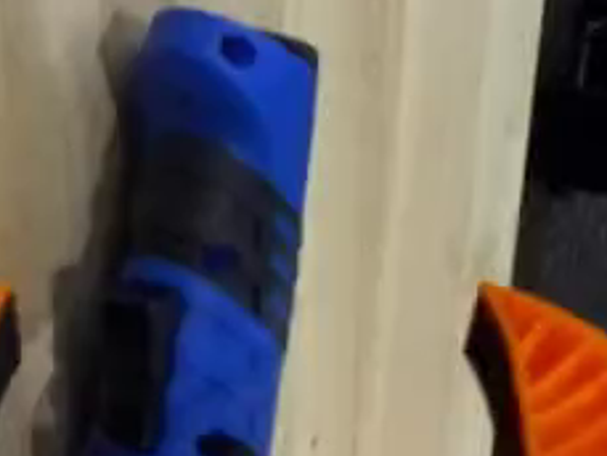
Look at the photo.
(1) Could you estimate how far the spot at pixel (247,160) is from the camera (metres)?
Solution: 0.214 m
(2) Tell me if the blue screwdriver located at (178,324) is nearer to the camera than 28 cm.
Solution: yes
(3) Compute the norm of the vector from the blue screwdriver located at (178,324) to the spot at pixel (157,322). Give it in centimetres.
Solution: 0.5 cm
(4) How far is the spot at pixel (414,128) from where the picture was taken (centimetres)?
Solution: 31.1 cm
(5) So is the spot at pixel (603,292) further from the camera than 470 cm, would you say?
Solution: no
